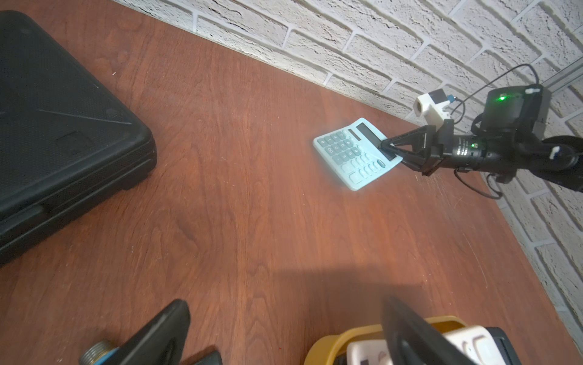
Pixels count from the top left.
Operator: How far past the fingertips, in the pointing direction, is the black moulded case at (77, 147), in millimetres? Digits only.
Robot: 108
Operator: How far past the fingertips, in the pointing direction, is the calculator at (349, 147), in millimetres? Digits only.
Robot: 330
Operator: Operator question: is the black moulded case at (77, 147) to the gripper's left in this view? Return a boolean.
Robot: True
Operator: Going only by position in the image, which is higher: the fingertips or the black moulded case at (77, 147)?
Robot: The black moulded case at (77, 147)
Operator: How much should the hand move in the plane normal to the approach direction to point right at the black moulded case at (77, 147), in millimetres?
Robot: left 179 / up 39
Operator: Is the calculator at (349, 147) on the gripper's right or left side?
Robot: right
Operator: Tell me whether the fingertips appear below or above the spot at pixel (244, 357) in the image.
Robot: Above
